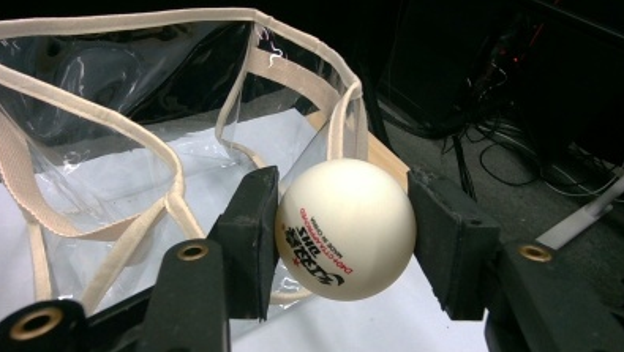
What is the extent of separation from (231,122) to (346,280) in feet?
1.086

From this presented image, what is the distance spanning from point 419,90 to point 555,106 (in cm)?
54.2

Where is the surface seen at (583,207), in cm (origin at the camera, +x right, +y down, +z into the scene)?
(109.1, 12.7, 135.6)

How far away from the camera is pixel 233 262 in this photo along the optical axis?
0.075 meters

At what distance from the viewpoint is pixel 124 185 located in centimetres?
39.1

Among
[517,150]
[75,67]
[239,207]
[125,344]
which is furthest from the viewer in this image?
[517,150]

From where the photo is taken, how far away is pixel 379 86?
5.448 feet

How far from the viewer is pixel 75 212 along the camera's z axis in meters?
0.355

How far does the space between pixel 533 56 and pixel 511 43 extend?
0.383ft

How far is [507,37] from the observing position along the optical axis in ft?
4.982

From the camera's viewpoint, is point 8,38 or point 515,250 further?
point 8,38

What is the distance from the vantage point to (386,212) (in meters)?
0.086

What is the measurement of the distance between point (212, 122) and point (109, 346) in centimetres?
37.9

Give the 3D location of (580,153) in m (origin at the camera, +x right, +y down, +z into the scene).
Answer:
(1.259, -0.104, 1.583)

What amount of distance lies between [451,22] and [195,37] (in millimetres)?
1246

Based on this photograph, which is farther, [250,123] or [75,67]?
[250,123]

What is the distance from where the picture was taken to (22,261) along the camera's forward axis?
318 mm

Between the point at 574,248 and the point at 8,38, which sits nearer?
the point at 8,38

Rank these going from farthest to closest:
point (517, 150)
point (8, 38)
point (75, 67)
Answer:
point (517, 150), point (75, 67), point (8, 38)

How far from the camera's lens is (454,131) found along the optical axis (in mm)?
1609

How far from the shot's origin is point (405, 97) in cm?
160.2

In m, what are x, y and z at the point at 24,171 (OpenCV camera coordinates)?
(-0.182, -0.003, 0.218)

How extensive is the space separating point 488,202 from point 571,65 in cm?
60.9
